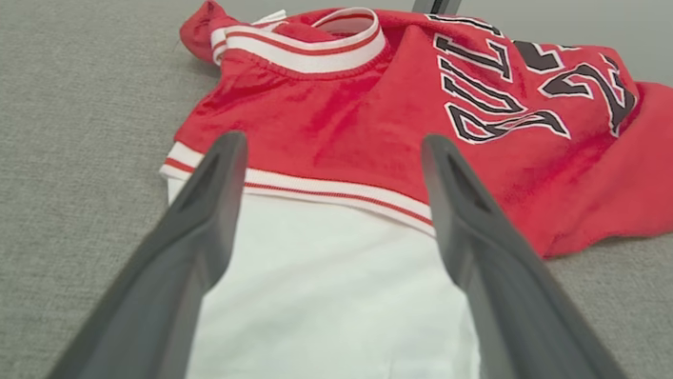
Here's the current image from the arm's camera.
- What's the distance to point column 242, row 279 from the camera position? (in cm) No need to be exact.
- Depth: 18 centimeters.
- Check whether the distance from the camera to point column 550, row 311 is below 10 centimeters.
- yes
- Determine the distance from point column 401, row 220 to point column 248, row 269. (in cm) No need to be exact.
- My estimate is 7 centimeters.
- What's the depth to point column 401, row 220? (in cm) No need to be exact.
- 20 centimeters from the camera.
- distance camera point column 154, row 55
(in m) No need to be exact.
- 0.30 meters or so.
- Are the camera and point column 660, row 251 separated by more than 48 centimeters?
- no
